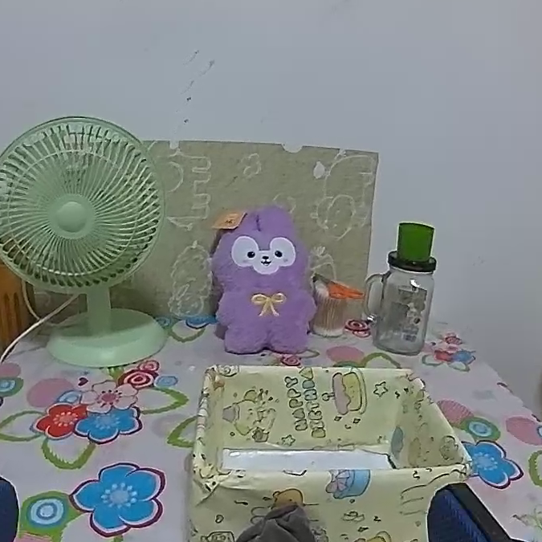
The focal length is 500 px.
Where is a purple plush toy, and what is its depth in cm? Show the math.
Position in the image: (262, 260)
Opposite edges: (221, 285), (308, 276)
Size in pixels = √((308 − 221)² + (285 − 276)²) = 87 px
True size ≈ 12.4 cm
Distance from the camera = focal length × true size / size in pixels = 500 × 12.4 / 87 = 71.3 cm
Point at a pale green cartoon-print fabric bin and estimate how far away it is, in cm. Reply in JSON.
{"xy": [271, 409], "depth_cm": 44.3}
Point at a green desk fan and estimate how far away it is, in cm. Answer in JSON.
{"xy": [75, 191], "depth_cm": 51.2}
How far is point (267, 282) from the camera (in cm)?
67.1
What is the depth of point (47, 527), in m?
0.373
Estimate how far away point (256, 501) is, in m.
0.303
